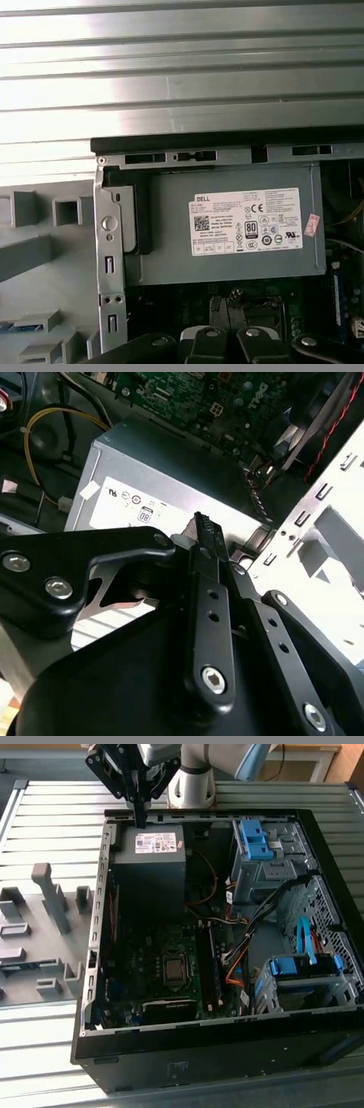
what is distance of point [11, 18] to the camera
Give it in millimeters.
402

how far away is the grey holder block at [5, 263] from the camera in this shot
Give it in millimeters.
291

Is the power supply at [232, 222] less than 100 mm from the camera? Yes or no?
no

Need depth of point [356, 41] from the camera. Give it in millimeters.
375

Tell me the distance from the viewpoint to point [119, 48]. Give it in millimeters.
393

